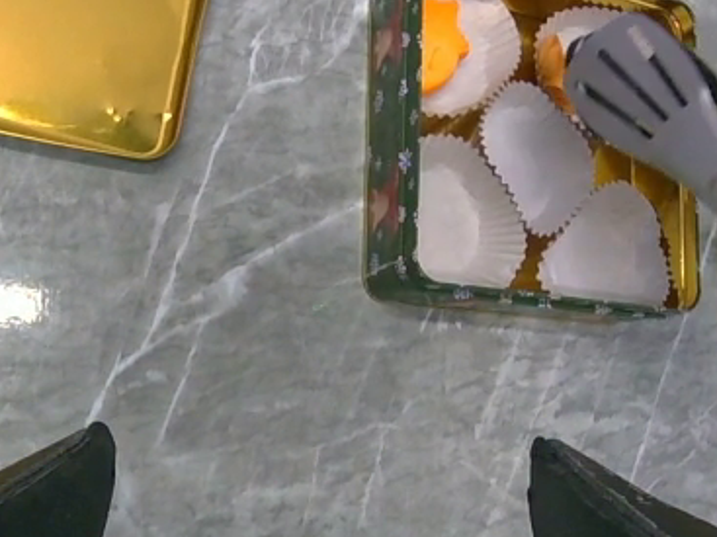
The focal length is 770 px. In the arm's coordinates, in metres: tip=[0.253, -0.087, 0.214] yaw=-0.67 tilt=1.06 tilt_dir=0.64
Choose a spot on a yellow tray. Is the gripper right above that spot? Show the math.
Yellow tray: pixel (24, 12)
Going straight down, the gripper lands at: (145, 449)
Error right in the picture ≈ -0.059 m
Error up in the picture ≈ 0.184 m
Picture right, in the arm's axes = (cos(yaw), sin(yaw)) = (cos(-0.67), sin(-0.67)) = (0.784, -0.621)
Picture up, in the arm's axes = (-sin(yaw), cos(yaw)) = (0.621, 0.784)
Move = error right × picture right + error up × picture up = -0.059 × (0.784, -0.621) + 0.184 × (0.621, 0.784) = (0.068, 0.181) m
Target = tip + move = (0.253, -0.087) + (0.068, 0.181) = (0.321, 0.094) m
Length of the move = √(0.068² + 0.181²) = 0.193 m
Lined up (within 0.02 m)? 0.193 ≥ 0.02, so no
